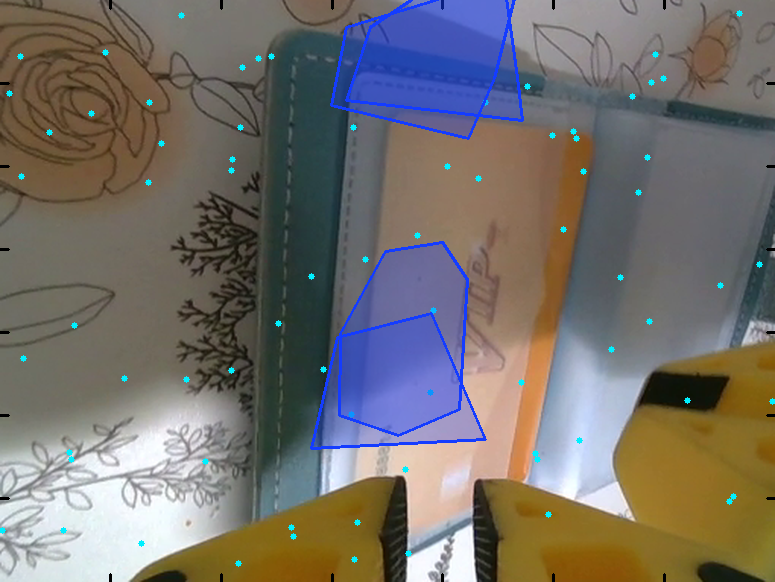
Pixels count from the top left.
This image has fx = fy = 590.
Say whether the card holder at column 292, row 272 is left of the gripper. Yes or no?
yes
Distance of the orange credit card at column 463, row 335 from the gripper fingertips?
about 3.4 cm
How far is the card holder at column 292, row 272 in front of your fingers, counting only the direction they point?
about 1.3 cm
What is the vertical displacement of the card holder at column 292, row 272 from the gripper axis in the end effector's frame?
up: 3.5 cm
